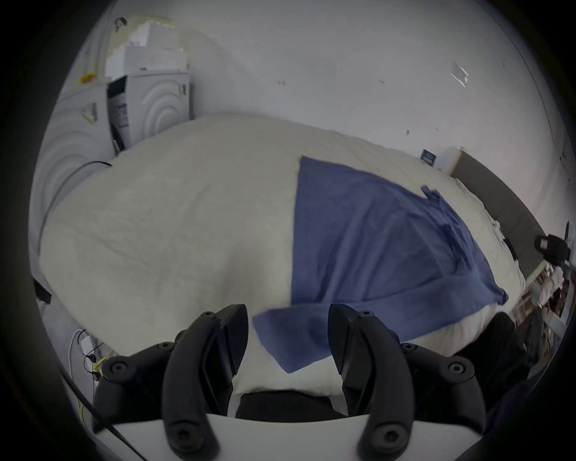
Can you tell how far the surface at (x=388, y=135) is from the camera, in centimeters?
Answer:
Around 100.0cm.
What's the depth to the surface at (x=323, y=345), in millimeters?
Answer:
Around 142mm.
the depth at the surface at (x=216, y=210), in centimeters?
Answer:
Around 24.6cm.
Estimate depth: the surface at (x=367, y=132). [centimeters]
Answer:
Around 101.4cm.
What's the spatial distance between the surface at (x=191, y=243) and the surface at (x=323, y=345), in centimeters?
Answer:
Around 19.6cm.
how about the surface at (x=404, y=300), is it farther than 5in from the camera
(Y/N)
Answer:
Y.
